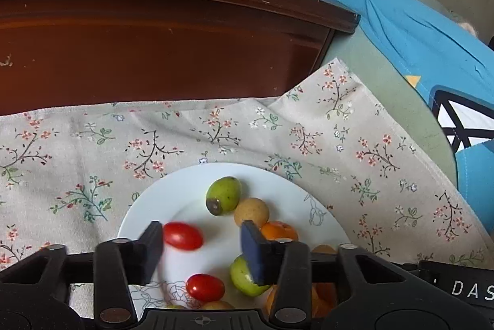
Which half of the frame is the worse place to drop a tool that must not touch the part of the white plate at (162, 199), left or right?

Left

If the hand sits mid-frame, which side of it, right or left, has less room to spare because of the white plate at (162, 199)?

Left

